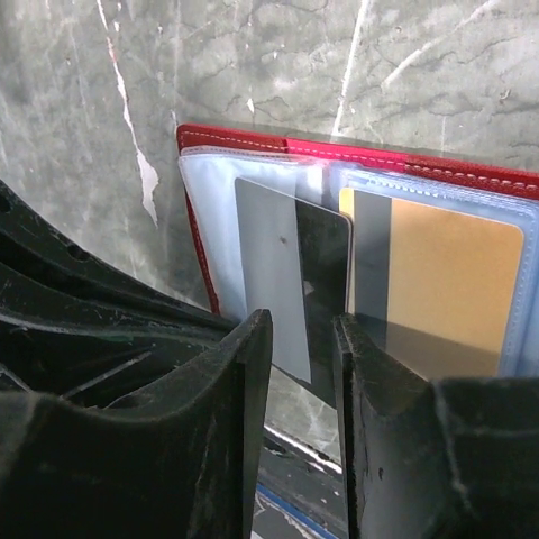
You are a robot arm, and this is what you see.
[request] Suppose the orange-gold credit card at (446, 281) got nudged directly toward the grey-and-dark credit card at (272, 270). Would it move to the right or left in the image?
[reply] left
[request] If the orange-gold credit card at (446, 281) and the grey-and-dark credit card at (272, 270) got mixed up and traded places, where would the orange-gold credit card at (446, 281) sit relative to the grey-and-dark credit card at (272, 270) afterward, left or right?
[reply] left
